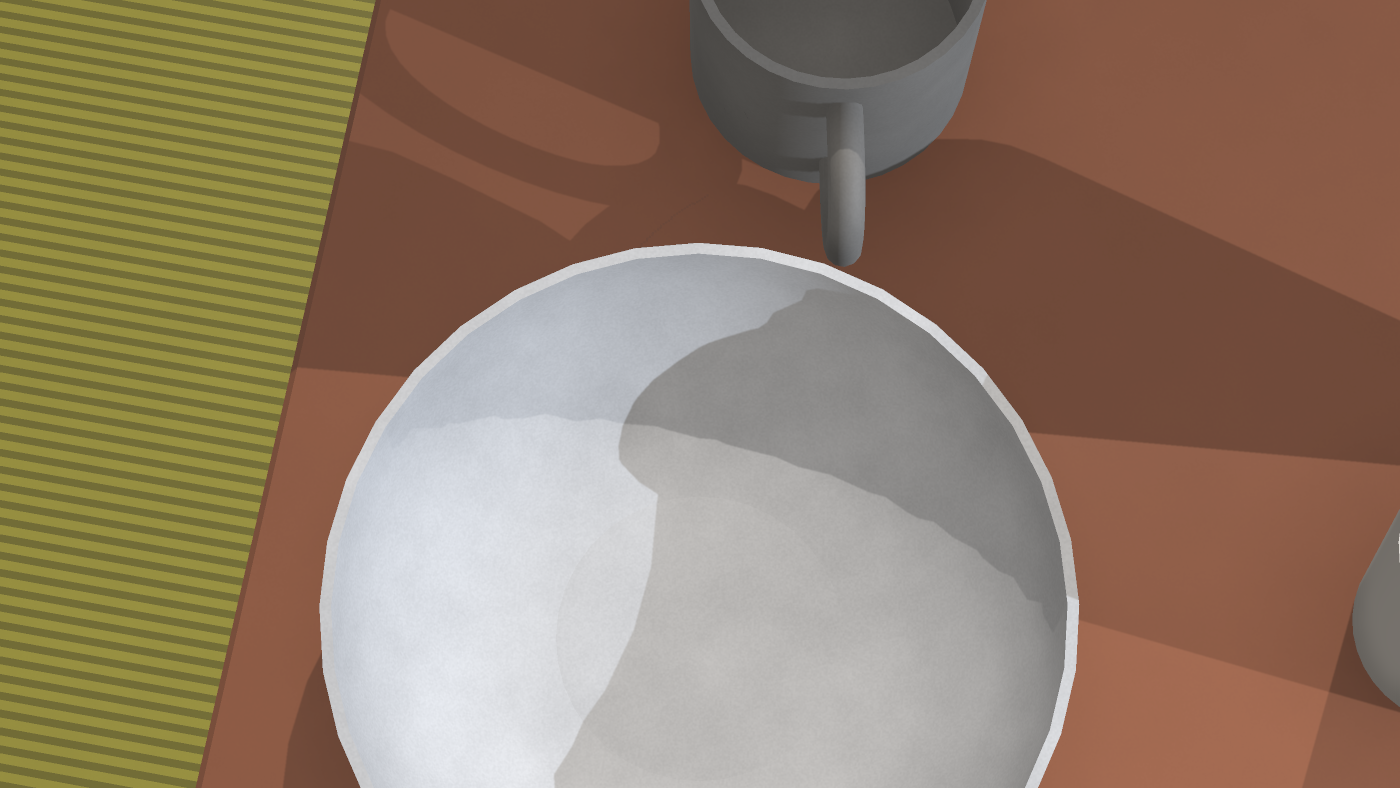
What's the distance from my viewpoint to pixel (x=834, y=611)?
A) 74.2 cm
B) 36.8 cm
A)

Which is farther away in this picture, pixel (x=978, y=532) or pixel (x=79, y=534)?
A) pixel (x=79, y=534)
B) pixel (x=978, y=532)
A)

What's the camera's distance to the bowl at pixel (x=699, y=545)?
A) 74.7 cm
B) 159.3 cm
A)

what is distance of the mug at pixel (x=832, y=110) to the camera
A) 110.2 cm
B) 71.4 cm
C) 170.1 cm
B)

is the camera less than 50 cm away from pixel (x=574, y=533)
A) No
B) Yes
A)

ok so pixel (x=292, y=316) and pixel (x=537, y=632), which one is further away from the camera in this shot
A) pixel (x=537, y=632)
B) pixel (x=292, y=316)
B)

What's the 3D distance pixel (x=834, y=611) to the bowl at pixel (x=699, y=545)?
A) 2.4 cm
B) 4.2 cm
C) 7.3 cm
B)

